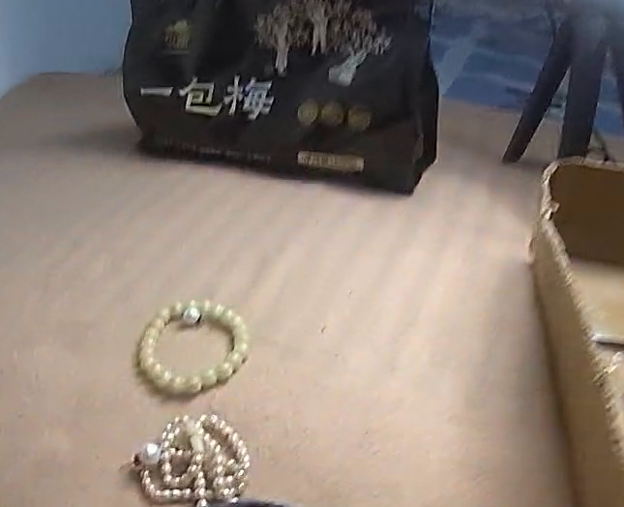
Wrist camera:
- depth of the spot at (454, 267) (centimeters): 33.3
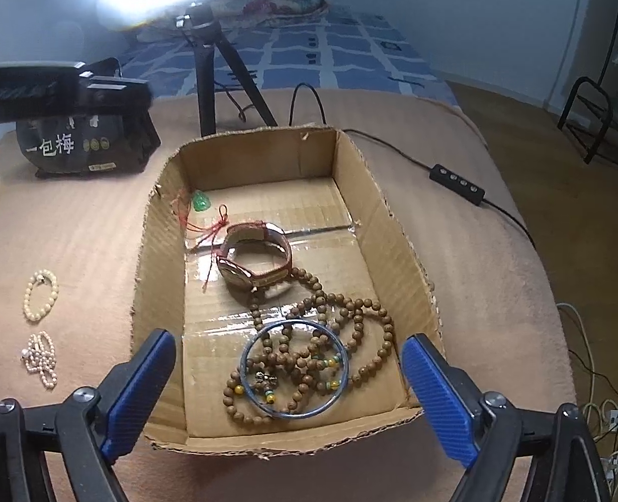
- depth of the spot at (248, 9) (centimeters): 78.6
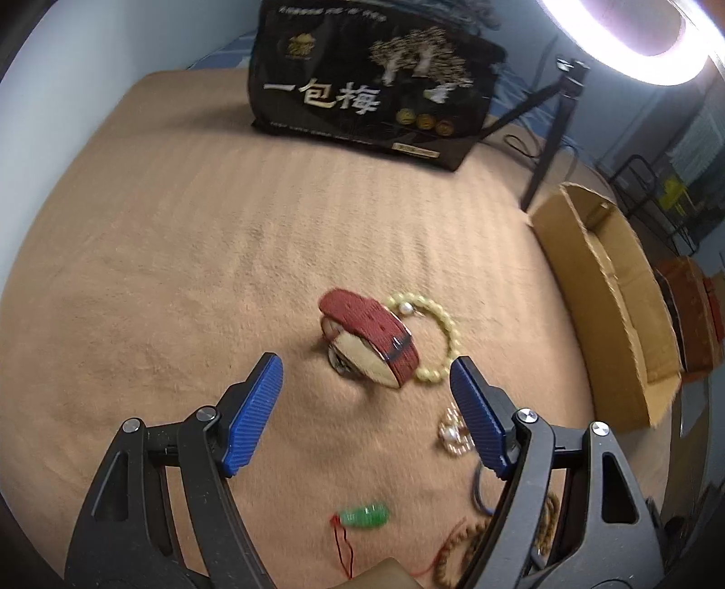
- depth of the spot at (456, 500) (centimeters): 13.8
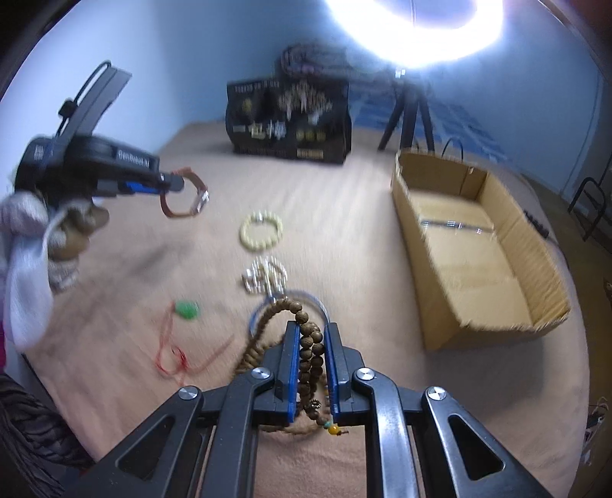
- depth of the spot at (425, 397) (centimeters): 6.1
